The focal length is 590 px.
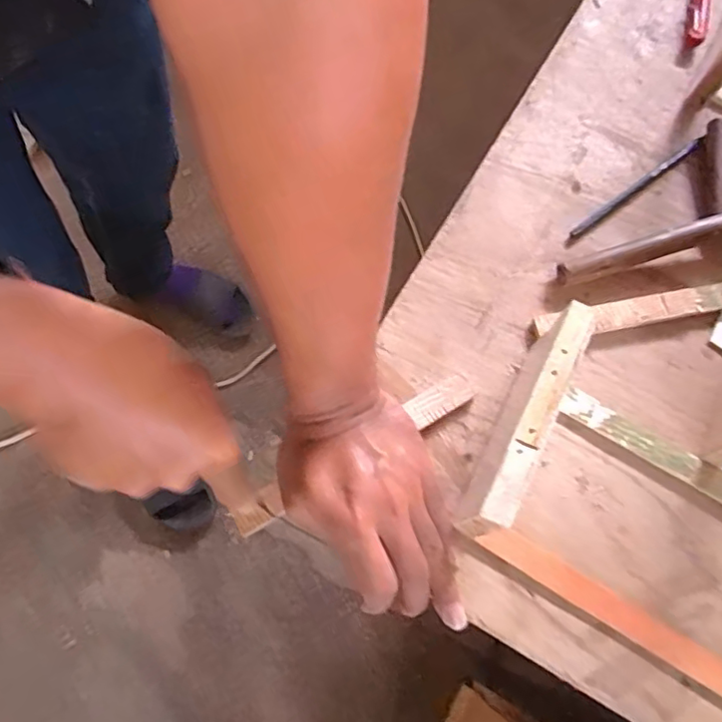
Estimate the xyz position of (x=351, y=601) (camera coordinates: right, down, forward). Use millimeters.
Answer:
(-16, 418, 1032)

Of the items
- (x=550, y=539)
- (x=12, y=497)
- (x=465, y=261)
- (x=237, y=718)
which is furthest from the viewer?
(x=12, y=497)

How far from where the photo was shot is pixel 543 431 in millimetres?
342

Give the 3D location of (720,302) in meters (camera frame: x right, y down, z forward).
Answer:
(0.277, -0.045, 0.458)

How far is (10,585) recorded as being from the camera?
1.032 m

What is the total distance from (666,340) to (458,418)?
0.174 m

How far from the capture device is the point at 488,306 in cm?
46.1

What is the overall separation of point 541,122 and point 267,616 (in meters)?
0.883

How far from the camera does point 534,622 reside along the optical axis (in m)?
0.392

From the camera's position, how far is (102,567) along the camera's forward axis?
3.447 feet

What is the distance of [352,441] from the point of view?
1.229ft

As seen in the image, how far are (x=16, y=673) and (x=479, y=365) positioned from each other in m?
0.983

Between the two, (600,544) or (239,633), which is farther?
(239,633)

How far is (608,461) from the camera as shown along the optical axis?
1.395 feet

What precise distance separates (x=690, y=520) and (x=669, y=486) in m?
0.026

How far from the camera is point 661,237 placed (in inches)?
18.36

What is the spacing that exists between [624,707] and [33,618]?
98.7 cm

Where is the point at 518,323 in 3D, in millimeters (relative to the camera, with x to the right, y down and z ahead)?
(120, -29, 456)

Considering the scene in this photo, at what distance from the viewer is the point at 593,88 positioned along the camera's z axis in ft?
1.739

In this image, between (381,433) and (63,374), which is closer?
(63,374)

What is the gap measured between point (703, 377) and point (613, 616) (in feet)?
0.627

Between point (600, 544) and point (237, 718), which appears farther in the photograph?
point (237, 718)

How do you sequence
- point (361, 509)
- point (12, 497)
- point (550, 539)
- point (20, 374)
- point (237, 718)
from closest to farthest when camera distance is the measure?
point (20, 374) → point (361, 509) → point (550, 539) → point (237, 718) → point (12, 497)
